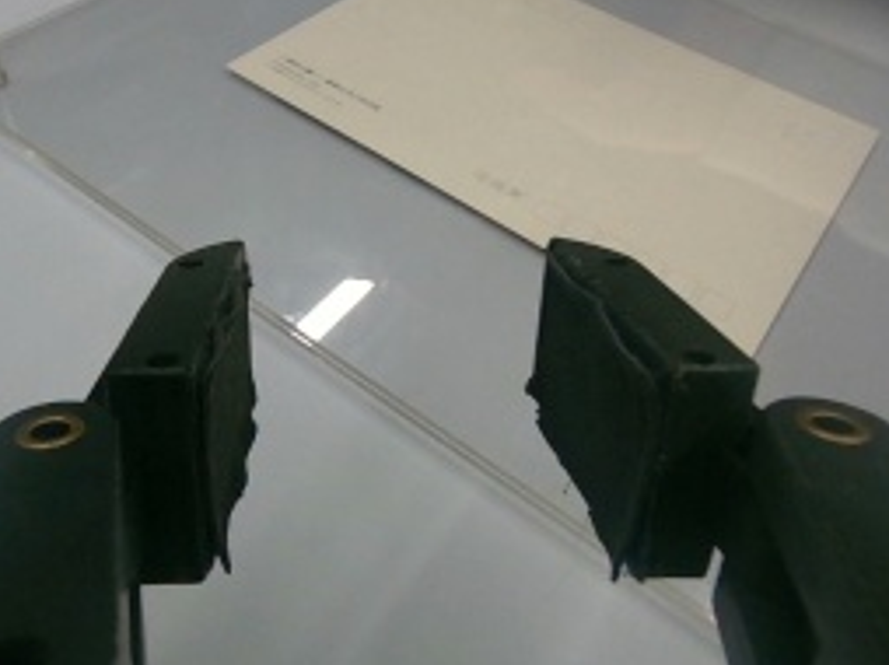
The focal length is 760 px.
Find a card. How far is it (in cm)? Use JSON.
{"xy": [568, 89], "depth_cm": 26.8}
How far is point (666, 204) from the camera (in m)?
0.232
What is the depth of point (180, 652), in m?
0.141
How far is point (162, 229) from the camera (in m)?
0.209
